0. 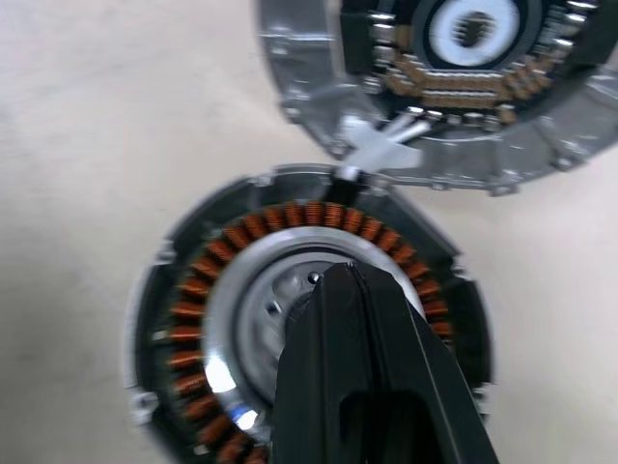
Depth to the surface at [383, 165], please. 4.3 inches
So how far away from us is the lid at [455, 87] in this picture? 3.7 inches
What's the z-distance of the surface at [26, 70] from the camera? 5.5 inches
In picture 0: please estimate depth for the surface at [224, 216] 4.2 inches
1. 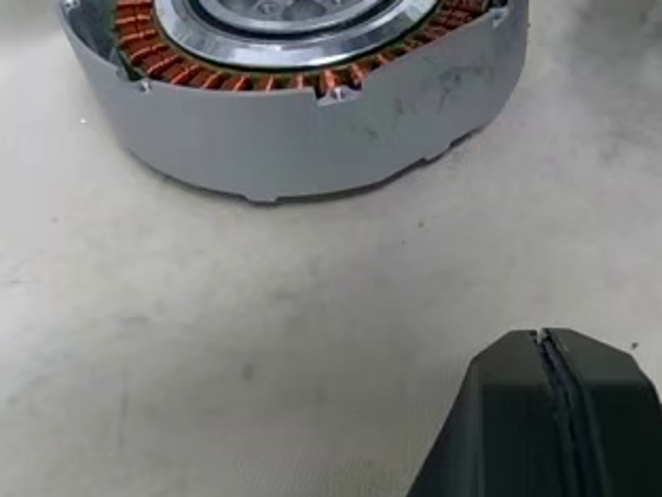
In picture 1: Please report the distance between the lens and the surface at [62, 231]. 6.7 inches
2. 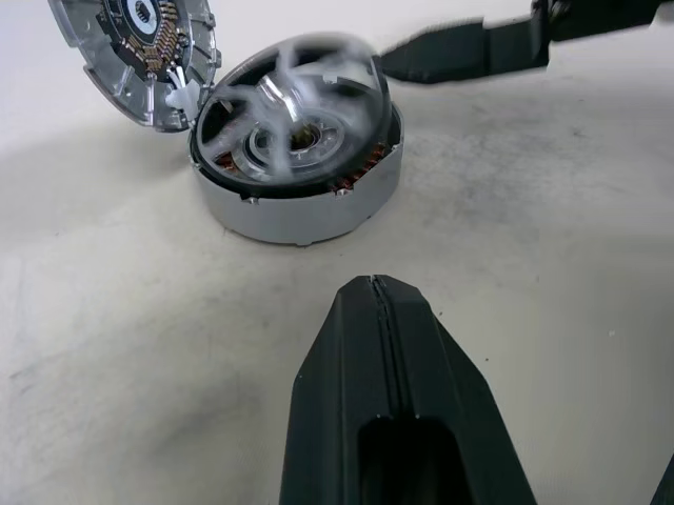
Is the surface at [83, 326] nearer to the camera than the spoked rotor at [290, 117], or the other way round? the surface at [83, 326]
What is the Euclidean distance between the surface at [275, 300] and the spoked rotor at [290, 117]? 3.3 inches
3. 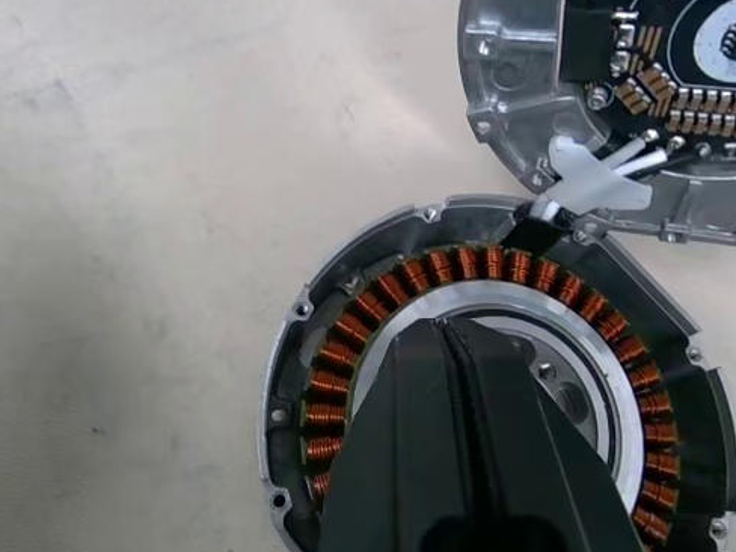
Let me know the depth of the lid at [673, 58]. 4.0 inches
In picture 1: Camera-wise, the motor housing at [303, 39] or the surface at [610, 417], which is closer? the surface at [610, 417]
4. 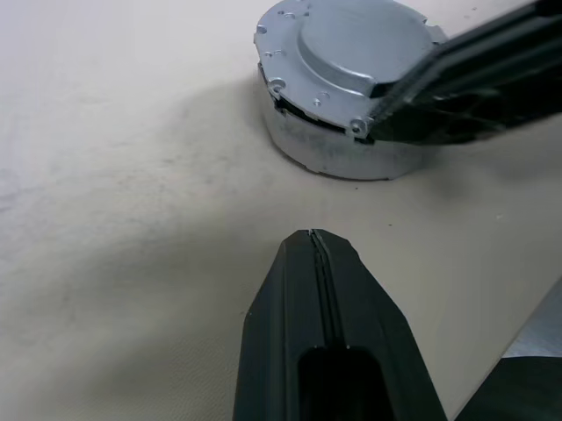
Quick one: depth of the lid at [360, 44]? 5.0 inches
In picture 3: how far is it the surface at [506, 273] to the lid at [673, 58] 2.1 inches
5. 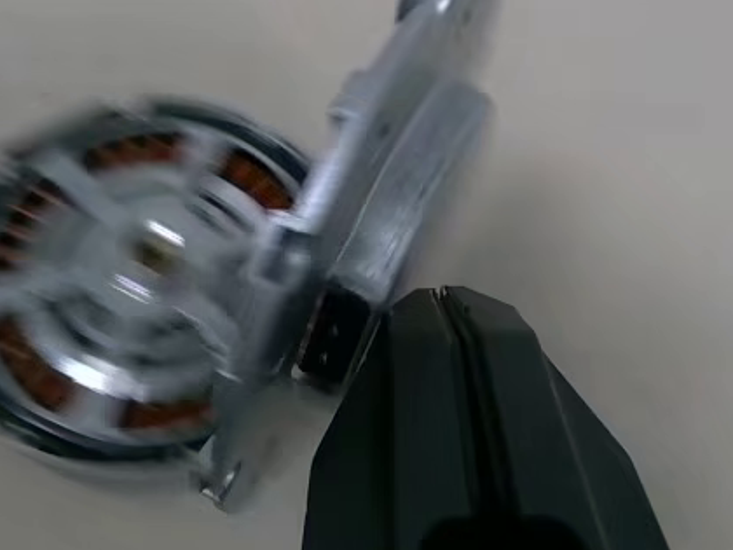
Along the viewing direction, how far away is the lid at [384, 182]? 3.6 inches
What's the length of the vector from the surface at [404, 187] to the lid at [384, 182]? 0.1 inches
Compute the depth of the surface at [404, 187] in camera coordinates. 3.6 inches
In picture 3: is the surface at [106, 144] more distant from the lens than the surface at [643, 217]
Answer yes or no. yes
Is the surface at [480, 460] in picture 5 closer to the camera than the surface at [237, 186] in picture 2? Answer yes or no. yes
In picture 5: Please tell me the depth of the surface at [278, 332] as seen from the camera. 3.2 inches
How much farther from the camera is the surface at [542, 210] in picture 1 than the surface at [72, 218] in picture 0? 1.1 inches
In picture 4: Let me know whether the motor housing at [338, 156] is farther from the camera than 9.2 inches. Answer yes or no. no
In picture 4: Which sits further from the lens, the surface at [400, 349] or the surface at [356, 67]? the surface at [356, 67]
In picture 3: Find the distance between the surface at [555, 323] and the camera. 5.0 inches
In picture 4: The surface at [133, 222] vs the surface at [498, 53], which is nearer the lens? the surface at [498, 53]
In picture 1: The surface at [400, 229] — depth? 6.1 inches
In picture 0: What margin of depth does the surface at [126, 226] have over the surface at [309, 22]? 1.7 inches
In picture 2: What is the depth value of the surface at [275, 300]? 6.2 inches
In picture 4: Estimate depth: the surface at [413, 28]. 5.2 inches
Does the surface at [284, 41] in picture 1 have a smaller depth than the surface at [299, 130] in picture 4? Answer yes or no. no
